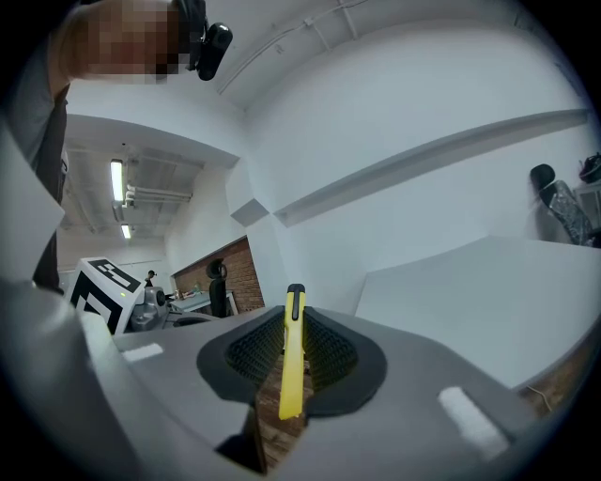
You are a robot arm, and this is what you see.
More than 1 inch between the camera and the yellow utility knife @ [293, 355]? Answer yes or no. Answer: yes
Compute the depth difference, pixel [174, 244] minus pixel [217, 148]. Answer: 90.7 inches
How far away does pixel [332, 209] sit from the point where this was shot? Answer: 44.8 inches
